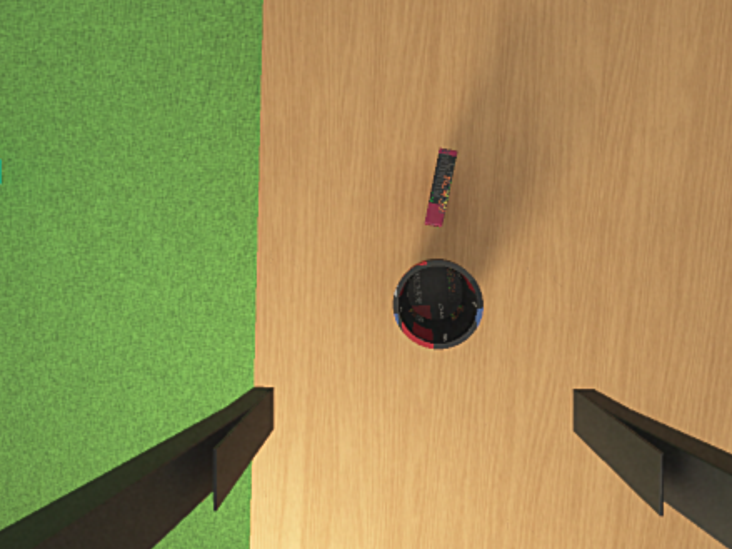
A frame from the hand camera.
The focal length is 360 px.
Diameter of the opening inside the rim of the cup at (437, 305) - 6.0 centimetres
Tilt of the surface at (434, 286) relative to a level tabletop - 0 deg
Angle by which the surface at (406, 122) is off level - 0 deg
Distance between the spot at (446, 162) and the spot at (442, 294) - 12.4 centimetres
